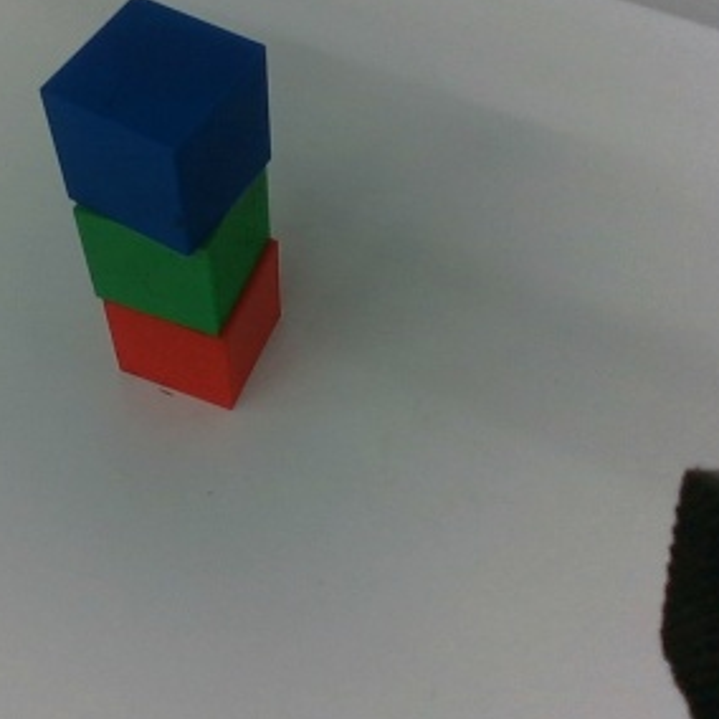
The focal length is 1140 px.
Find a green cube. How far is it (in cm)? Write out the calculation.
Position in the image: (181, 287)
Edges: (91, 279), (261, 250)
Apparent size = sqrt((261 - 91)^2 + (279 - 250)^2) = 172 px
True size: about 6.1 cm
Distance = focal length * true size / apparent size = 1140 * 6.1 / 172 = 40.4 cm
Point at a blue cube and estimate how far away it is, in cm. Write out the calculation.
Position in the image: (158, 92)
Edges: (111, 216), (204, 22)
Apparent size = sqrt((204 - 111)^2 + (216 - 22)^2) = 215 px
True size: about 6.8 cm
Distance = focal length * true size / apparent size = 1140 * 6.8 / 215 = 36.1 cm
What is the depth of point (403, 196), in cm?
49.5
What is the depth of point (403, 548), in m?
0.408
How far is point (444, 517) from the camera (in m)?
0.413
